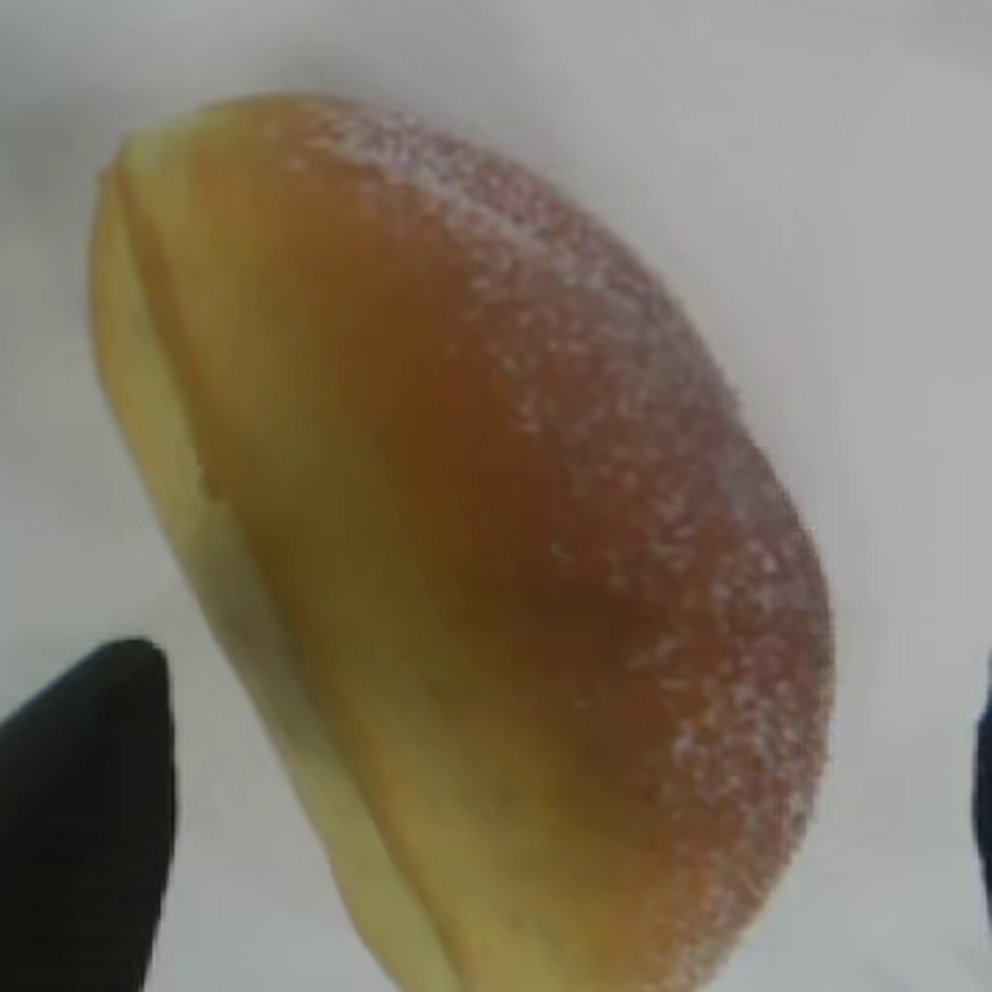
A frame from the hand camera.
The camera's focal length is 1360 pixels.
For alignment with the roll at [469, 586], how should the TCP move across and up or down in its own frame? Tell me briefly.
Answer: Correction is 1.0 cm to the left and 1.3 cm up.
What's the depth of the roll at [469, 586] in this frame? Tell me briefly.
Answer: It's roughly 12.0 cm from the lens.
